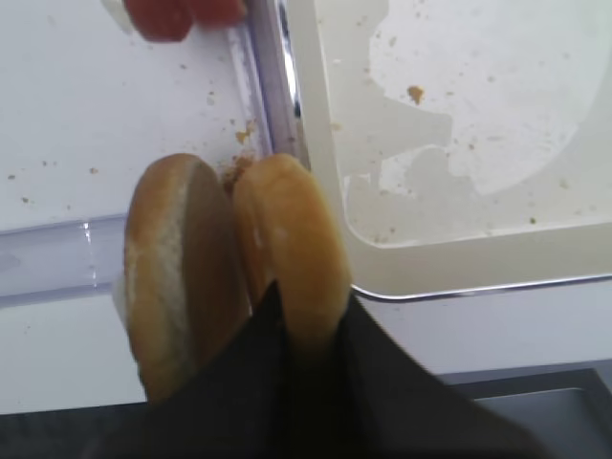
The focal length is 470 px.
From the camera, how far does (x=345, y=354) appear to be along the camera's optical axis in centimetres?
8.3

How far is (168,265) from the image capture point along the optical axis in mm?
110

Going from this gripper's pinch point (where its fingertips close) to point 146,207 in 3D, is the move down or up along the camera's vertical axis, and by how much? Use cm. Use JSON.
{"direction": "up", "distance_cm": 2.8}

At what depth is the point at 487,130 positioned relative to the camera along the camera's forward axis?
0.17 meters

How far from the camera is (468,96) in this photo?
0.558 ft

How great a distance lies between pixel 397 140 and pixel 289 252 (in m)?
0.09

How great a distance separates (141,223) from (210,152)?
0.07 meters

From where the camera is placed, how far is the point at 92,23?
169mm

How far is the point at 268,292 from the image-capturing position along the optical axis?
0.360ft

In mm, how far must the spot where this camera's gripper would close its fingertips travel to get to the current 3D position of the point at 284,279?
25

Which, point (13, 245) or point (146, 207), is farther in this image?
point (13, 245)

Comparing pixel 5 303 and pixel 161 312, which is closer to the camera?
pixel 161 312

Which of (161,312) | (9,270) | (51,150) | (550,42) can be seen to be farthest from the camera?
(9,270)

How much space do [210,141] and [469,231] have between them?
0.361ft

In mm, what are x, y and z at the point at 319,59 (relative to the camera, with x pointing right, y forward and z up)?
(4, 167, 53)

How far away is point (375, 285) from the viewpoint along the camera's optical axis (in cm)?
18.0

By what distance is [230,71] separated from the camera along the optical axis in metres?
0.17

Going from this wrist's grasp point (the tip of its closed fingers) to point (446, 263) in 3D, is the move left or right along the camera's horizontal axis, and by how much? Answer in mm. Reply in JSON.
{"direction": "right", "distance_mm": 54}

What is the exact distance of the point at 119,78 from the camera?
0.577 feet

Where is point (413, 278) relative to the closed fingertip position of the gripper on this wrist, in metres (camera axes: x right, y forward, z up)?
(0.040, 0.060, 0.000)

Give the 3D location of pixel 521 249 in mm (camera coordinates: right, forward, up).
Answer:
(84, 184, -16)

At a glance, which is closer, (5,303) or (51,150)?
(51,150)

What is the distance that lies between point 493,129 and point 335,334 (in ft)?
0.38

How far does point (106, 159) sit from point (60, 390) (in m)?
0.13

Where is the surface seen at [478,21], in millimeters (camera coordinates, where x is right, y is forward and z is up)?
(58, 161, 63)

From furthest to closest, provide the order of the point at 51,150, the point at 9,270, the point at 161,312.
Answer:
1. the point at 9,270
2. the point at 51,150
3. the point at 161,312

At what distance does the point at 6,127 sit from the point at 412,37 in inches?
6.23
